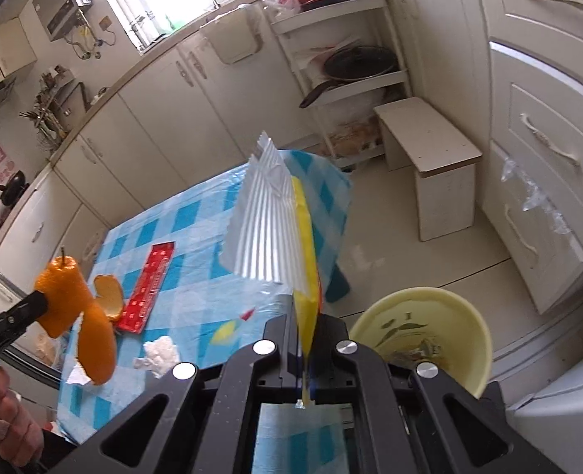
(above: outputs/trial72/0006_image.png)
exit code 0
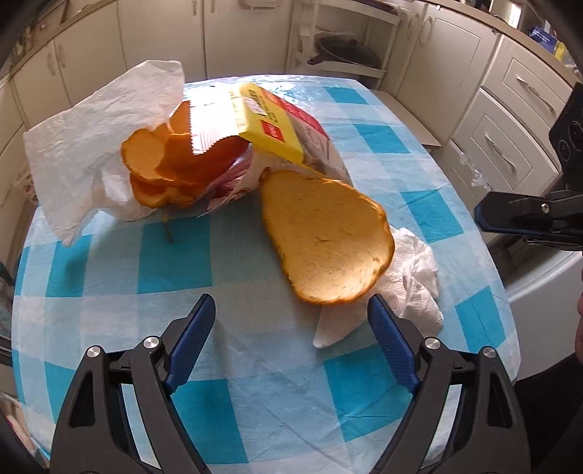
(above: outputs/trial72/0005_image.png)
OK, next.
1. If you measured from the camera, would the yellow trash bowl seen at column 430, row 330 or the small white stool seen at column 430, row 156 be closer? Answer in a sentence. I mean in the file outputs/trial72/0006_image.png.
The yellow trash bowl is nearer the lens.
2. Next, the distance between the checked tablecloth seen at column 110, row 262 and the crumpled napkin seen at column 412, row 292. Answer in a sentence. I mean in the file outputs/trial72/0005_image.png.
It's about 20.7 centimetres.
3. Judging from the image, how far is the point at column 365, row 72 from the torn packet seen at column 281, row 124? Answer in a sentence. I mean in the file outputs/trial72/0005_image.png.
It comes to 88.2 centimetres.
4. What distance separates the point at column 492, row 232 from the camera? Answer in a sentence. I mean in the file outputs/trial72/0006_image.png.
I'd say 55.8 centimetres.
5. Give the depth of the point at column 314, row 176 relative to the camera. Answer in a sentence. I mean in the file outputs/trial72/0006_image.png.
It's about 47.6 centimetres away.
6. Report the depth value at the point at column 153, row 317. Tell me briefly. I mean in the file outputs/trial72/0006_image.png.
Roughly 29.0 centimetres from the viewpoint.
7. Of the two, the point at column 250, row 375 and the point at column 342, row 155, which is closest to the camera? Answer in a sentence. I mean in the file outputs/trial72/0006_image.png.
The closer one is the point at column 250, row 375.
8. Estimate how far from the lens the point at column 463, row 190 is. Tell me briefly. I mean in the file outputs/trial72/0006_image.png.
Depth: 52.4 centimetres.
